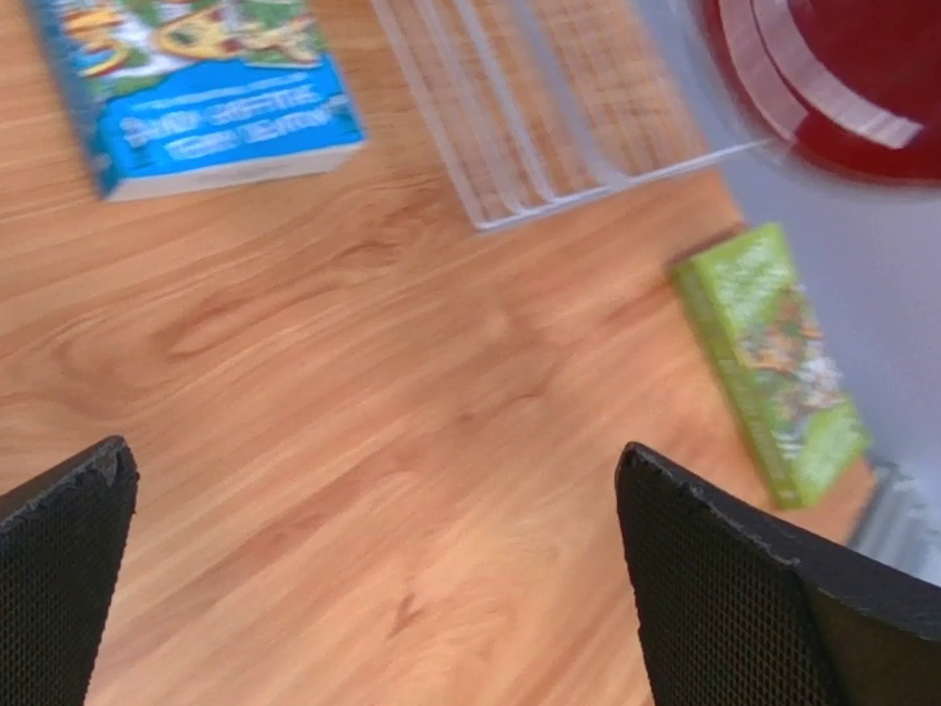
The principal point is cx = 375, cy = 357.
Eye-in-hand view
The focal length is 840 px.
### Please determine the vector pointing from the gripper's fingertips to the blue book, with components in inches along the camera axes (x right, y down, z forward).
[-3.4, -6.3, 8.9]

